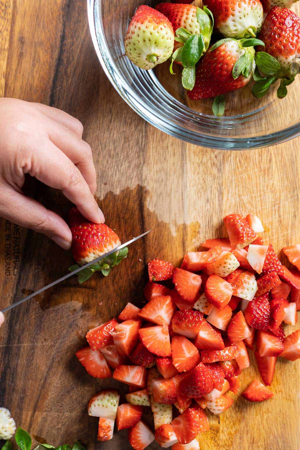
the strawberry slice with white center @ 158,310 grip opening	21 millimetres
the whole strawberry @ 149,38 camera depth	367 millimetres
the red strawberry @ 90,238 width	36 millimetres
the red strawberry @ 90,238 z-depth	413 millimetres
the whole strawberry @ 149,38 width (real)	31 millimetres
